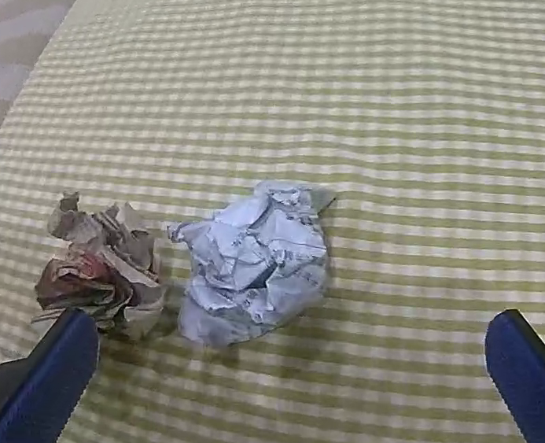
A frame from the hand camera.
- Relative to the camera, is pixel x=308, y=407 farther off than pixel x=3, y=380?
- Yes
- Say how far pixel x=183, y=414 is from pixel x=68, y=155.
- Somewhere around 19.0 cm.
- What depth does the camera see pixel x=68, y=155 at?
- 30.8 cm.
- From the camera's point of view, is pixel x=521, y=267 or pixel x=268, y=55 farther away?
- Pixel x=268, y=55, it's more distant.
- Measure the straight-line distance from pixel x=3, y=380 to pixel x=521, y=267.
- Just about 20.9 cm.
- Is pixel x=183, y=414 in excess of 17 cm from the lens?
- Yes
